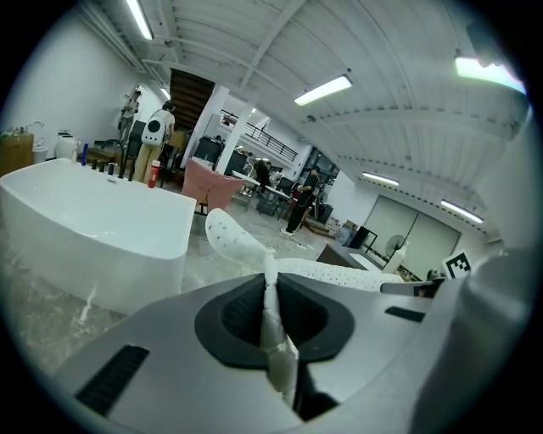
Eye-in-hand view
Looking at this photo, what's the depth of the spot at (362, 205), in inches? 184.4 inches
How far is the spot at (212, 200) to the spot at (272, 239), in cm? 141.3 centimeters
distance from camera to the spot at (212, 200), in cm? 129.4 centimeters
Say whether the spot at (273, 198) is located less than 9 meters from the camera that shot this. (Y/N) Y
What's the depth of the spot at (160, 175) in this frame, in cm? 213.0 centimeters
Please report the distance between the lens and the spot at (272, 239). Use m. 2.363 meters
